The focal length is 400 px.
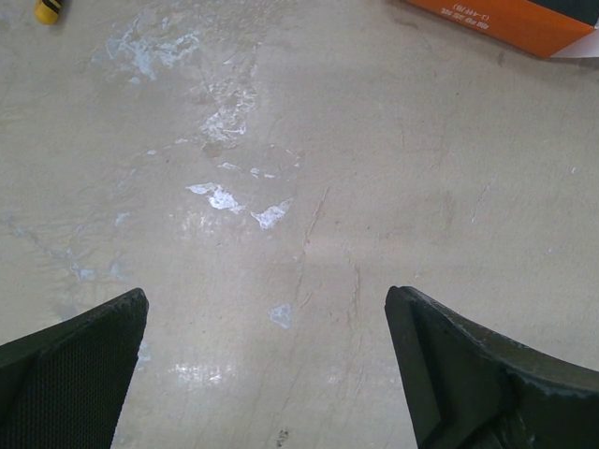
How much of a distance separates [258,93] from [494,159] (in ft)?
0.558

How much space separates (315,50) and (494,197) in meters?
0.161

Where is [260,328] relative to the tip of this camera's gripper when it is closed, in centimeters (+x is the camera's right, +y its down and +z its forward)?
(-1.8, 4.8, 13.5)

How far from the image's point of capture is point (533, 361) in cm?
8.2

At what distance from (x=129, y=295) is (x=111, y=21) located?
9.52 inches

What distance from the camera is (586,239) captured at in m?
0.276

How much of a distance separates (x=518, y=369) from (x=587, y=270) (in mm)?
256

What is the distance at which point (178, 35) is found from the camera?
0.283 metres

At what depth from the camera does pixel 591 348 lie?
276 millimetres

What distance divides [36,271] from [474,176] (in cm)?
31.9

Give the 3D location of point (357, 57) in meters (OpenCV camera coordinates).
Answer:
(0.040, -0.116, 0.280)

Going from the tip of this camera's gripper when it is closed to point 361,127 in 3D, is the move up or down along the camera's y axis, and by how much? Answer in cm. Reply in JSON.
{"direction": "up", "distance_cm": 9.3}

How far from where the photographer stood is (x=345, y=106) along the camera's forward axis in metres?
0.280

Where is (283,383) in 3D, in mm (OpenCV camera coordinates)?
(-12, 113, 282)

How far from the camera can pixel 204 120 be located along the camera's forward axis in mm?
283

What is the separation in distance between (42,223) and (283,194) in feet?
0.577

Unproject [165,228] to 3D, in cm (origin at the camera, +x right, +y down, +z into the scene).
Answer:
(-9.5, 0.3, 28.4)

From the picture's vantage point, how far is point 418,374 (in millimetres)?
116

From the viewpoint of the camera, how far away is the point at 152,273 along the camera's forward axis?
28.5 cm

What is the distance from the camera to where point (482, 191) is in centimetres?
27.8

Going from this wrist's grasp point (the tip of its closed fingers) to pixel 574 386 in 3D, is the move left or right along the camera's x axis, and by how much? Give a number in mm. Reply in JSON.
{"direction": "right", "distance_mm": 51}

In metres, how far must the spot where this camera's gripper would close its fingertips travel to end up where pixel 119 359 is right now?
0.055
